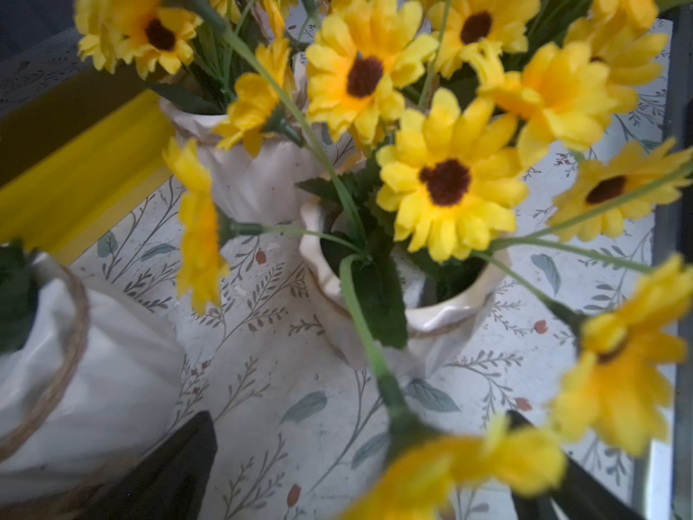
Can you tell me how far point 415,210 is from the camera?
7.3 cm

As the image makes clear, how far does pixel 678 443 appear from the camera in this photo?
135 millimetres

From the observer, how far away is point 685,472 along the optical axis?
0.129m

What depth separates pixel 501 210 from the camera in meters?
0.073

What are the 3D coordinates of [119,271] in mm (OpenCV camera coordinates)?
(-159, 7, 209)

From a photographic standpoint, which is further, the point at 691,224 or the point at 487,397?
the point at 691,224

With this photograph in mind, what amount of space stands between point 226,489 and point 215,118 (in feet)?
0.570

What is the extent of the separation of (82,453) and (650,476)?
0.809 feet

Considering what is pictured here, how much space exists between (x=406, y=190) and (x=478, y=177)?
0.064 ft

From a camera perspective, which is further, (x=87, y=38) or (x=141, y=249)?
(x=141, y=249)

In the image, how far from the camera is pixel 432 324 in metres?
0.092

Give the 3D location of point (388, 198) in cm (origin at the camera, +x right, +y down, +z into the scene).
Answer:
(1.1, -1.5, 7.6)

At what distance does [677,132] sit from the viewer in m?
0.231

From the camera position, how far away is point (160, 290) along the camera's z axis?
0.653 ft

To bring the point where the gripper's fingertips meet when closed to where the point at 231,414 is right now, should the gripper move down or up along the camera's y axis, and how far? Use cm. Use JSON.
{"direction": "down", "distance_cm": 2.7}

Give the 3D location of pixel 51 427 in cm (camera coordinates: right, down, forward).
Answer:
(-10.4, 5.6, 10.6)

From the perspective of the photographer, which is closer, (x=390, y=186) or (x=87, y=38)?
(x=390, y=186)

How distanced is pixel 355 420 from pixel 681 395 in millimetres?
168

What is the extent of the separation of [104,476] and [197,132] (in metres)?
0.160

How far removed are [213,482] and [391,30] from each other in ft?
0.621

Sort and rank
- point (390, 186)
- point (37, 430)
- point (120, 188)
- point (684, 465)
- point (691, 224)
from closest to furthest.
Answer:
point (390, 186) < point (37, 430) < point (684, 465) < point (691, 224) < point (120, 188)

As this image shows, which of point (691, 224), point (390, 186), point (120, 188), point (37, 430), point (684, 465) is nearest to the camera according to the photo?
point (390, 186)

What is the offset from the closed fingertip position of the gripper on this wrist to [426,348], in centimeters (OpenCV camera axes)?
(2.7, -2.0, 1.2)

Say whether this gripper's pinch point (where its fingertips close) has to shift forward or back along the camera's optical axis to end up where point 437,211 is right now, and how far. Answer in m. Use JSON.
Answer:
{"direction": "back", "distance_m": 0.018}

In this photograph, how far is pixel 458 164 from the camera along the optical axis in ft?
0.245

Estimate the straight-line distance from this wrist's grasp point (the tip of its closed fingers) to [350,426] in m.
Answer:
0.063

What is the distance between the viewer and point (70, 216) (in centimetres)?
22.6
